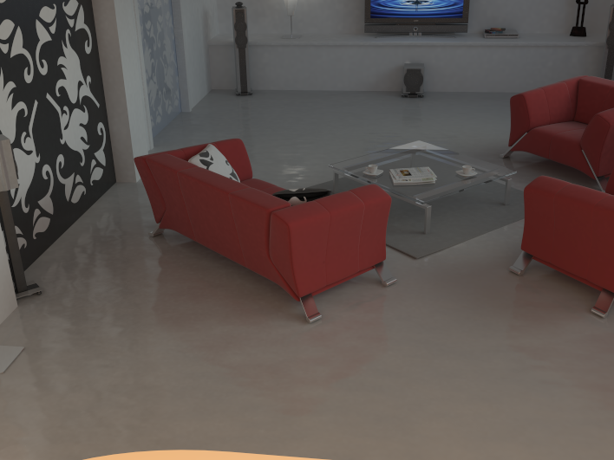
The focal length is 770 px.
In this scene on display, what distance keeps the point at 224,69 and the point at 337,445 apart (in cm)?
763

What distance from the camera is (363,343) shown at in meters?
4.62

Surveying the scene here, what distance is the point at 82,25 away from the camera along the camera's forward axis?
6504 mm

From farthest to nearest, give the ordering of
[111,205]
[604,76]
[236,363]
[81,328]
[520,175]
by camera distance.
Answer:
[604,76] > [520,175] > [111,205] > [81,328] > [236,363]

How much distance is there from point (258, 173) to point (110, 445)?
405cm

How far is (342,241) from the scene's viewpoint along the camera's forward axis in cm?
498

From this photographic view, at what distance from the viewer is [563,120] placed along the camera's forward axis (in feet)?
24.8

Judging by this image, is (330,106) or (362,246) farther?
(330,106)

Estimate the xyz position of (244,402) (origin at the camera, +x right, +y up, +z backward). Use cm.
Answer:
(-34, -93, -411)

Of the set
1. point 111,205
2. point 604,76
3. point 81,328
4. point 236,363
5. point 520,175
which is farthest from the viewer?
point 604,76

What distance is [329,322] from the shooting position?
4.86 metres

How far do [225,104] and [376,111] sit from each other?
1965mm

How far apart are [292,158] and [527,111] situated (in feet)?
7.62

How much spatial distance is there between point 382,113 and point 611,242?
493 centimetres

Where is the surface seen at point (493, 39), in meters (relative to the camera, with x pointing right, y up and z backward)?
(2.41, 2.45, -10.05)

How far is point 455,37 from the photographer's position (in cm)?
1023

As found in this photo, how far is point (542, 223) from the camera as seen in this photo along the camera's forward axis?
5.23 m

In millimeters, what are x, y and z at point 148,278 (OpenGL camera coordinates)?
(-1131, -348, -5472)

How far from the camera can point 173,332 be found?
4787 millimetres

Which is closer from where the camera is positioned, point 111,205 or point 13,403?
point 13,403

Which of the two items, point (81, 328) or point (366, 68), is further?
point (366, 68)

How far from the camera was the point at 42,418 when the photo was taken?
13.1 ft

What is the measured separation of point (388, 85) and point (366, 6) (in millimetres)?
1077
